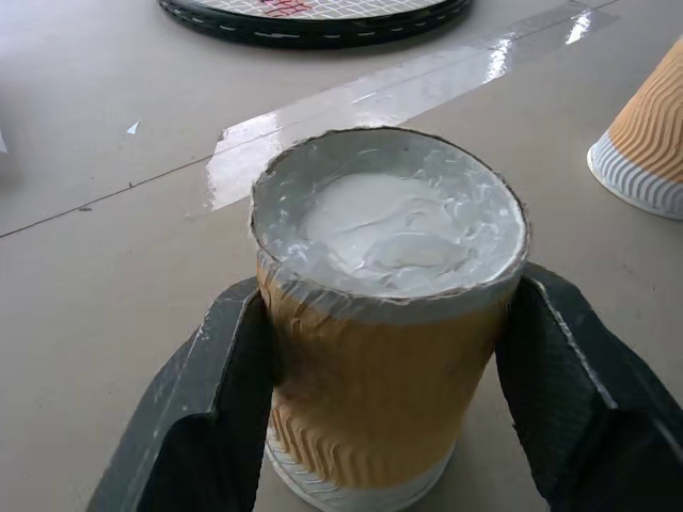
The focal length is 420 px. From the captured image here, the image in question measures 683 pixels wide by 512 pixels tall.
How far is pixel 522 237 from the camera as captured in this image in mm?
78

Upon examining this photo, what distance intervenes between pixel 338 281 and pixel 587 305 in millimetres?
43

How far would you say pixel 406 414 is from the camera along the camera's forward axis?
79mm

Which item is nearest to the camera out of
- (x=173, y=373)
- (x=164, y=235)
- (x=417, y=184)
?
(x=173, y=373)

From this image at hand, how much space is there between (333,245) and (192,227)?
0.116 metres

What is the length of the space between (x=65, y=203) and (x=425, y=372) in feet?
0.580

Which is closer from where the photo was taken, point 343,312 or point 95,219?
point 343,312

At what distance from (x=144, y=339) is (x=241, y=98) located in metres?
0.175

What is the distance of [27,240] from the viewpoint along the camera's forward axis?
16.3cm

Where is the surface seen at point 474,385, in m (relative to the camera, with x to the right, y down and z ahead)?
(0.028, 0.027, 0.088)

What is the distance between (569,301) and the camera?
0.072 meters

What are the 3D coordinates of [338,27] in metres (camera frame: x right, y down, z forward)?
(-0.003, -0.171, 0.308)

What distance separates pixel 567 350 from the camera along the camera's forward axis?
6.5cm

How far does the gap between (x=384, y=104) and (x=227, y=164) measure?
0.370 feet

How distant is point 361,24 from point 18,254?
0.890ft

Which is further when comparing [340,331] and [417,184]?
[417,184]

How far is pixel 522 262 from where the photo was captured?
2.94 inches

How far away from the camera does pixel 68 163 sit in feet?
0.657

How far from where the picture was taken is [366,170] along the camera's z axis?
0.307ft

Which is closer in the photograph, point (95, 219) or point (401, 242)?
point (401, 242)

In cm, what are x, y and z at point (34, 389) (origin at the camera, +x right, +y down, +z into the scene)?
(-8.8, 3.7, 11.9)

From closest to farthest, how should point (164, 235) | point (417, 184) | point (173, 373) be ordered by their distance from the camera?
point (173, 373)
point (417, 184)
point (164, 235)

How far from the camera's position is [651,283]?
166 mm
